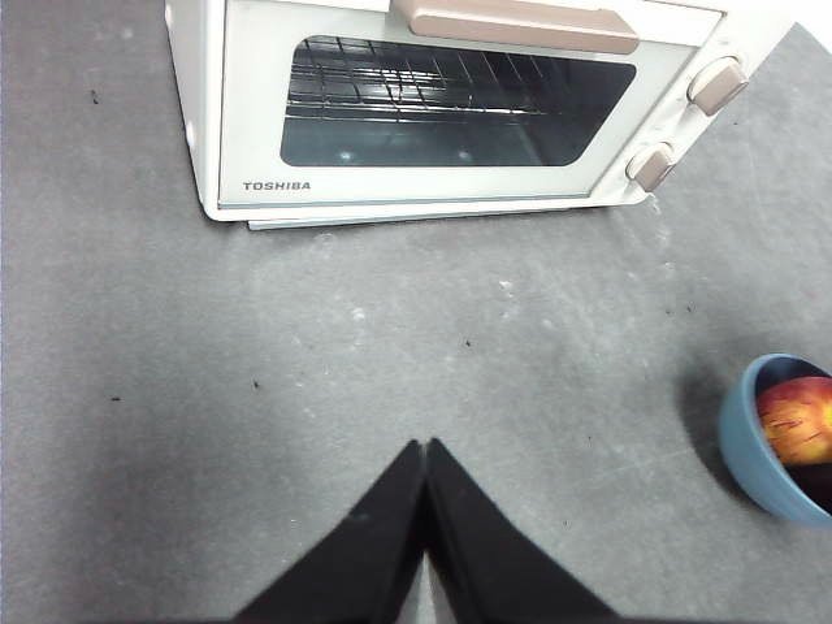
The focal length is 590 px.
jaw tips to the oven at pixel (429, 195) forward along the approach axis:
32.4cm.
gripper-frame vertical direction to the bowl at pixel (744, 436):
Down.
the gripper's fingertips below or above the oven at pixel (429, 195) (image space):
Below.
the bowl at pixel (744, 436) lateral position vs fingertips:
20.5cm right.
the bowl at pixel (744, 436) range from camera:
38.4cm.
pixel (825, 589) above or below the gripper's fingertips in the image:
Below.
